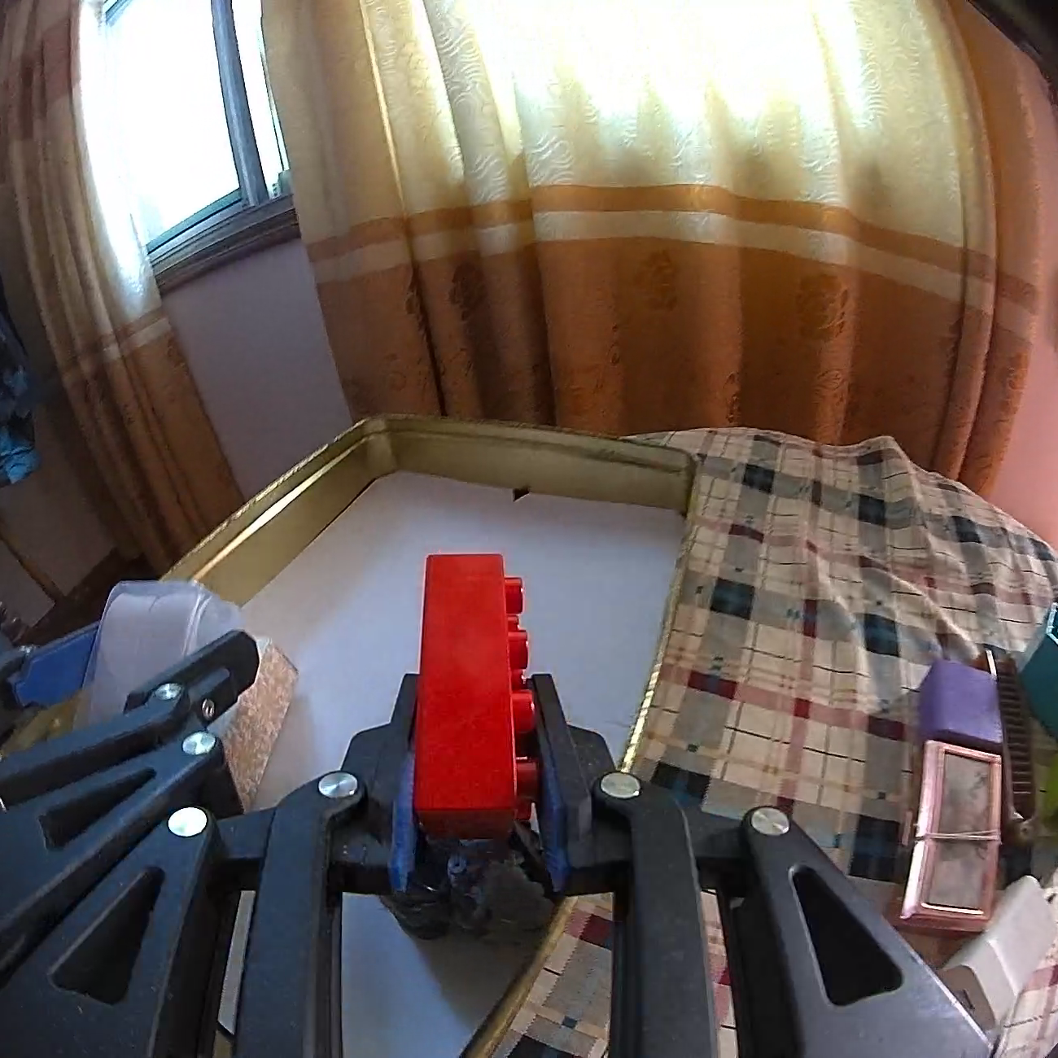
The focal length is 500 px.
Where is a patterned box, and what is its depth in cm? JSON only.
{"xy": [264, 717], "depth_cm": 16.4}
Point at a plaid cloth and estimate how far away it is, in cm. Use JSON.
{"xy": [809, 586], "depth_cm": 21.0}
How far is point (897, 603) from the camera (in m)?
0.188
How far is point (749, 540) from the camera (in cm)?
24.4
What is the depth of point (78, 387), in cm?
89.9
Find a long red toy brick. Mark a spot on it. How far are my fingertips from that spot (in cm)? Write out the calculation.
Where the fingertips would meet: at (477, 698), depth: about 12.9 cm
Long red toy brick: at (467, 683), depth: about 10.1 cm
Forward = object depth - fingertip depth = 10.1 - 12.9 = -2.8 cm
Right of the fingertips: about -0.2 cm
Down from the fingertips: about -1.1 cm
Straight-line distance = sqrt(forward^2 + right^2 + down^2) = sqrt((-2.8)^2 + (-0.2)^2 + (-1.1)^2) = 3.0 cm
